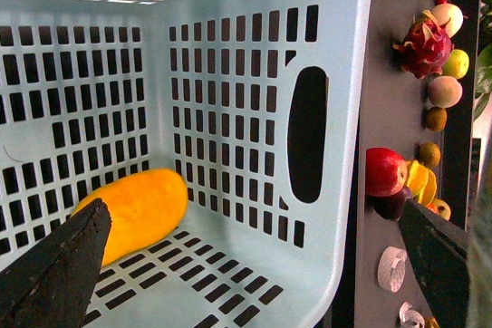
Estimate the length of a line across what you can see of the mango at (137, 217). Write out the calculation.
Real size ≈ 6.9 cm
Edges: (120, 179), (150, 246)
Apparent size = √((150 - 120)² + (246 - 179)²) = 73 px
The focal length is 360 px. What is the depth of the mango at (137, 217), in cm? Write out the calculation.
Depth = focal length × real size / apparent size = 360 × 6.9 / 73 = 34.0 cm
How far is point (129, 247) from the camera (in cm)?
32.3
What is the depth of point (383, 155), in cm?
70.5
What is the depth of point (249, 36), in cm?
28.7
